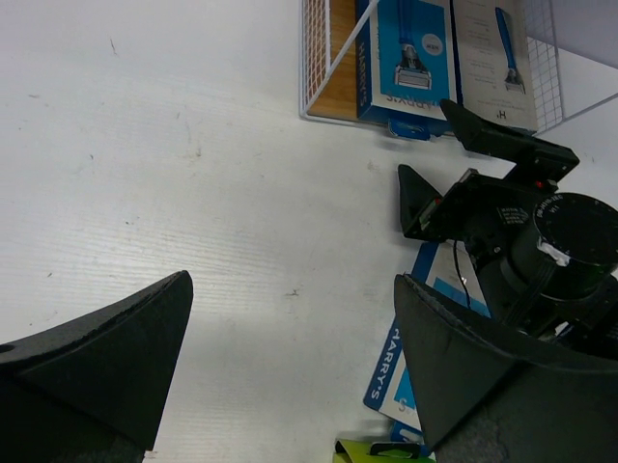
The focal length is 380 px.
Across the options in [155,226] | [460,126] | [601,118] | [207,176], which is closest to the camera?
[460,126]

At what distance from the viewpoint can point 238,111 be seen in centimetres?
40.0

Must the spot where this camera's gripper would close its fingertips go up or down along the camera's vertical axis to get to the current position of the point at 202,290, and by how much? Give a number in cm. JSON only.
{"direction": "down", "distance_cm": 3.5}

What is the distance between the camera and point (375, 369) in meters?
0.40

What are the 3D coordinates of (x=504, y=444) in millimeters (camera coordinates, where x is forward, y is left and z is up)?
(69, -37, -39)

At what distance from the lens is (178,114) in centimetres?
38.0

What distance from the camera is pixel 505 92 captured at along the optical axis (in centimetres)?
46.0

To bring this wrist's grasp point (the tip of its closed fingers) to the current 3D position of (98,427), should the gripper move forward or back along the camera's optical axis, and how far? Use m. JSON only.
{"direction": "back", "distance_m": 0.066}

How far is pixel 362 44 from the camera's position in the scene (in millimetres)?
427

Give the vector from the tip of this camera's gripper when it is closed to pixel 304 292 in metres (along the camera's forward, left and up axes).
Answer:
(0.239, -0.003, -0.041)

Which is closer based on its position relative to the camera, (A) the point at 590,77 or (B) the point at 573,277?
(B) the point at 573,277

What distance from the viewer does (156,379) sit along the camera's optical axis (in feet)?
0.38

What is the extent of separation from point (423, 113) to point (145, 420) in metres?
0.40

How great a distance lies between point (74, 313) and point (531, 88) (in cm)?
57.1

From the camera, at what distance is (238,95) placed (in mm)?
403

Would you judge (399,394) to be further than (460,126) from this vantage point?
Yes

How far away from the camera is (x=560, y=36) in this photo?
56.2cm

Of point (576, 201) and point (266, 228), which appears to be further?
point (266, 228)

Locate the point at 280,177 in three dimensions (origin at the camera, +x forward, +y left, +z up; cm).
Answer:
(40.2, 2.8, 6.1)

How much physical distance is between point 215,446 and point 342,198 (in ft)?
0.90

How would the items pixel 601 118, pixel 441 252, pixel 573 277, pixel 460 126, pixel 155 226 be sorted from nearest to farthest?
pixel 573 277
pixel 460 126
pixel 155 226
pixel 441 252
pixel 601 118

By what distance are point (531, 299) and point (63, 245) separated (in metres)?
0.37

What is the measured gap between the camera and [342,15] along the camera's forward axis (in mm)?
446

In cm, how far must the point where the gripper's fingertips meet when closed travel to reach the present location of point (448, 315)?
6.6

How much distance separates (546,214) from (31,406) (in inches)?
10.28

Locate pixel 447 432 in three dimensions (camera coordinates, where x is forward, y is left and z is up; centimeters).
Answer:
(9.4, -3.5, -4.9)

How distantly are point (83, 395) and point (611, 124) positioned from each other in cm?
75.5
